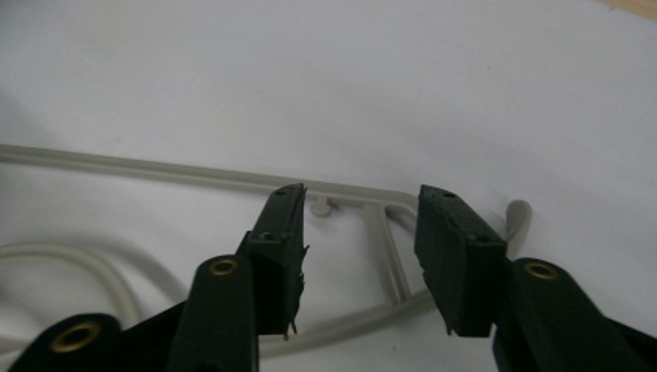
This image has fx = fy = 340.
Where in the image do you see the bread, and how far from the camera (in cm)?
Not in frame
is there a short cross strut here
Yes
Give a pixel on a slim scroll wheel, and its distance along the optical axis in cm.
Slim scroll wheel not visible
